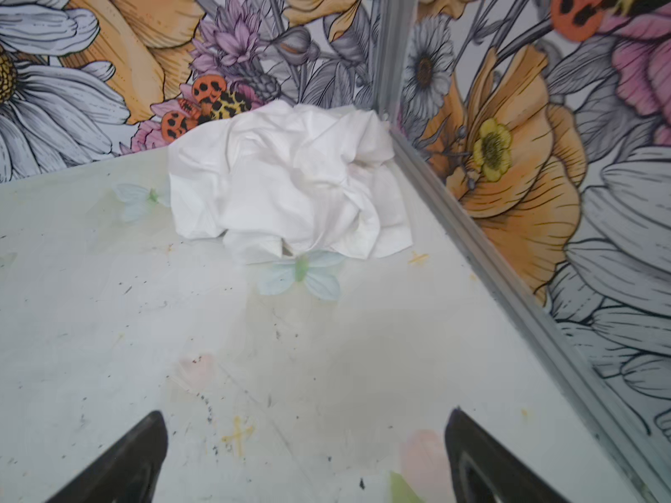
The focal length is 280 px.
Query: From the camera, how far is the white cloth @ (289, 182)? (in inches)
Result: 9.9
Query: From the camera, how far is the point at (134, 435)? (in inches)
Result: 2.8
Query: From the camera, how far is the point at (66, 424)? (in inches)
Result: 8.0
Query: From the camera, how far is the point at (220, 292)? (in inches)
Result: 11.0
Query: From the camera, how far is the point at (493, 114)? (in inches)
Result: 13.5
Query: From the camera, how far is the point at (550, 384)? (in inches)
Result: 9.4
